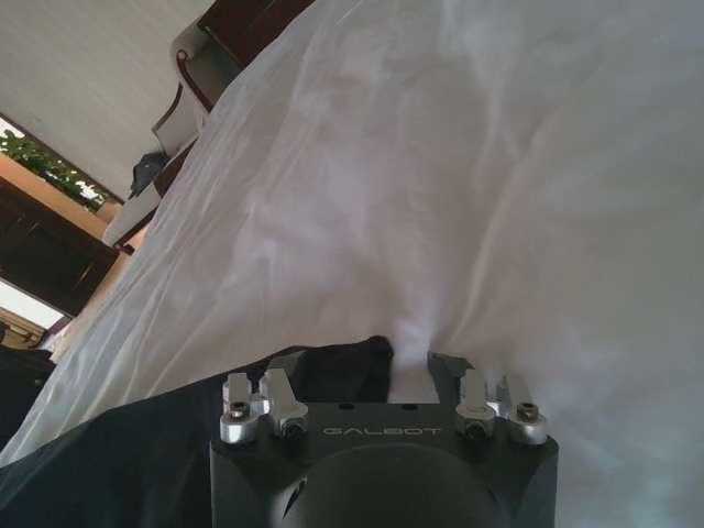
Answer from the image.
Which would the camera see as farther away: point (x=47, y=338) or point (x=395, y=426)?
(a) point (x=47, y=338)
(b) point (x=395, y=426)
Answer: (a)
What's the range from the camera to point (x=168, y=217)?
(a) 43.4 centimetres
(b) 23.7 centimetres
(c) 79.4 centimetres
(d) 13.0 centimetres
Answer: (c)
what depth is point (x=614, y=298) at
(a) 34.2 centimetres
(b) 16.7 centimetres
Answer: (b)
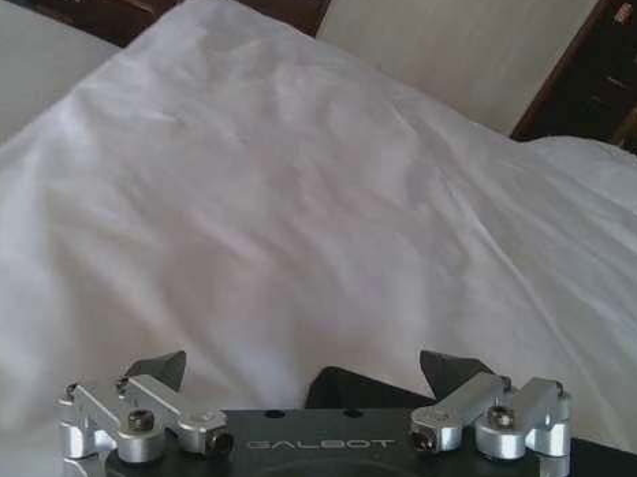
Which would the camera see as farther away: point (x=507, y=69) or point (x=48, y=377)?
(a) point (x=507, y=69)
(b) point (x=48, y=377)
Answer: (a)
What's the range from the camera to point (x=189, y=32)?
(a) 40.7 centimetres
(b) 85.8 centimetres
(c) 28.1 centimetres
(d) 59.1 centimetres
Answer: (b)
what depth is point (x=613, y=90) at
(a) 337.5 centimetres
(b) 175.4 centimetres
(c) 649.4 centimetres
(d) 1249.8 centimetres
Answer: (a)
